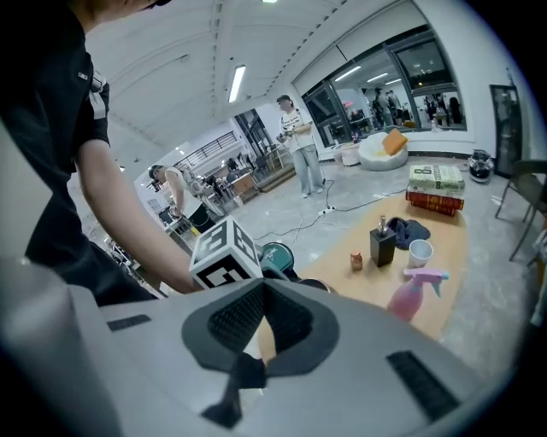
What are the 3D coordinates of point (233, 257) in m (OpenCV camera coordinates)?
(-0.036, 0.040, 0.127)

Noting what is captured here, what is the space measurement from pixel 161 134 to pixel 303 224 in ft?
12.34

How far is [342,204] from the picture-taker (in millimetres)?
1562

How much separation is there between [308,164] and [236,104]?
9.776ft

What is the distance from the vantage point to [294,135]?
5.984 feet

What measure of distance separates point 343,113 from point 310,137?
73.09 inches

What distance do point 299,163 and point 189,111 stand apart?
9.285ft

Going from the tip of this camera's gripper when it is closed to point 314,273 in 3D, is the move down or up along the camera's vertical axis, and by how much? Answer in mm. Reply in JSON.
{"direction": "down", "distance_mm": 169}

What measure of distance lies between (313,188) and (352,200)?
2.895ft

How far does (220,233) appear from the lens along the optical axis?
0.506 ft

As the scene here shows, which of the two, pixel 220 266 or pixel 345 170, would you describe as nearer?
pixel 220 266

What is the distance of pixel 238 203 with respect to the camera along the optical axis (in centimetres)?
401.1

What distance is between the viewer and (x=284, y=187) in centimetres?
342.4

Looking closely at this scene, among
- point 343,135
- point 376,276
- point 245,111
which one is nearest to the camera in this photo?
point 376,276

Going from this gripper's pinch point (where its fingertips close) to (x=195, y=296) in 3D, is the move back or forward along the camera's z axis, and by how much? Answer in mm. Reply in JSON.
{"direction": "back", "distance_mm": 35}

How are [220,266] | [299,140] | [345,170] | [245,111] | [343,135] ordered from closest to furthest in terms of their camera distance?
[220,266]
[299,140]
[345,170]
[343,135]
[245,111]

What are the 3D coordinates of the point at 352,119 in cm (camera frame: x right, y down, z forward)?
(216.0, -255.5, 249.2)

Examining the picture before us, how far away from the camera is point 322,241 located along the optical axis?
4.036ft

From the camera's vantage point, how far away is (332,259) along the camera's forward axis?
48.8 centimetres

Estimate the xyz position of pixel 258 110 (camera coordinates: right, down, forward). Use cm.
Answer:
(-32.0, -347.3, 345.0)

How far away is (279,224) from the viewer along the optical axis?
1909 mm

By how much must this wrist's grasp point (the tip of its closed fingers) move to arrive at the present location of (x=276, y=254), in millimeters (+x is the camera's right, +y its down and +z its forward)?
(25, 32, 187)

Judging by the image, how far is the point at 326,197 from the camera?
189.1 centimetres

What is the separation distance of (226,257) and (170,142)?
4302 millimetres

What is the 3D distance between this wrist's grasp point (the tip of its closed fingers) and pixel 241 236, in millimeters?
66

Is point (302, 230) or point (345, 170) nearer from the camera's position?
point (302, 230)

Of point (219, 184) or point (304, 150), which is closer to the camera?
point (304, 150)
